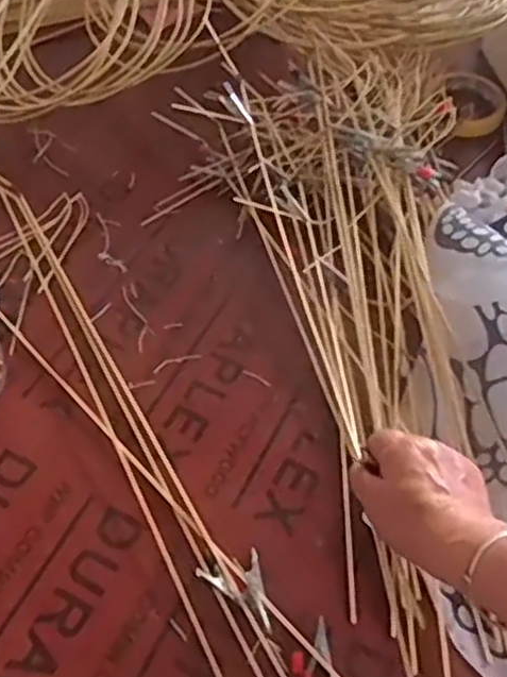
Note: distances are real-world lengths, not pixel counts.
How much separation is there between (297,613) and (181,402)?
196mm

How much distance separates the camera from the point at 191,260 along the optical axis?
0.76m

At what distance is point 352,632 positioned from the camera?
56.1 centimetres

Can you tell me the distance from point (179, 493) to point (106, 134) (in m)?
0.50

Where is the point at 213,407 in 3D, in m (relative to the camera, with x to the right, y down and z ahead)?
(-0.034, 0.058, 0.668)

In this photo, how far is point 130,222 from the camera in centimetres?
79.1

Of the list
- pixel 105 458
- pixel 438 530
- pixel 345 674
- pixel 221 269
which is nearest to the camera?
pixel 438 530

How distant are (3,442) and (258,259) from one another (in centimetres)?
29.2

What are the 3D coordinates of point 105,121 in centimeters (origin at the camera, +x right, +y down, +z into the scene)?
(-18.2, -26.7, 94.4)

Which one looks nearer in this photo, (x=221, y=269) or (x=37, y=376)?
(x=37, y=376)

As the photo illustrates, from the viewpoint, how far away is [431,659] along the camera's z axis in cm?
55.8

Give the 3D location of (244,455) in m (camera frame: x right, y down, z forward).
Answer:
(-0.007, 0.095, 0.645)

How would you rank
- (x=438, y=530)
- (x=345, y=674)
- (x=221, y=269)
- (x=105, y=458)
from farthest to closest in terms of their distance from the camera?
(x=221, y=269)
(x=105, y=458)
(x=345, y=674)
(x=438, y=530)

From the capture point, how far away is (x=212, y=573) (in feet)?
1.93

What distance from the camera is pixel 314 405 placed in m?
0.67

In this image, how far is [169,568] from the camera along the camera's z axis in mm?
591

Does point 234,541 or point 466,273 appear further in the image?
point 466,273

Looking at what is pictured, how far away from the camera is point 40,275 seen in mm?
735

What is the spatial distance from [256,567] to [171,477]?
98 mm

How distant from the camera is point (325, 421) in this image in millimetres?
666

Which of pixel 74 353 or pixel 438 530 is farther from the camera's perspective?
pixel 74 353

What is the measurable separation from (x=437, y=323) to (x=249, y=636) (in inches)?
11.48

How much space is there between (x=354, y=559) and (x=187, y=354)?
0.743 ft
